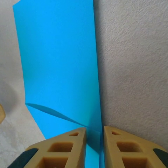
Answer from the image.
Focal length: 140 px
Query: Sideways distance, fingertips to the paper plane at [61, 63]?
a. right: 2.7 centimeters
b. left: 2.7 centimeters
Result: b
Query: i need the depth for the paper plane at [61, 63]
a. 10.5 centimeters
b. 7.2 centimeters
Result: a
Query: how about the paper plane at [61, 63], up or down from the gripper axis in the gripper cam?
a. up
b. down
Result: a
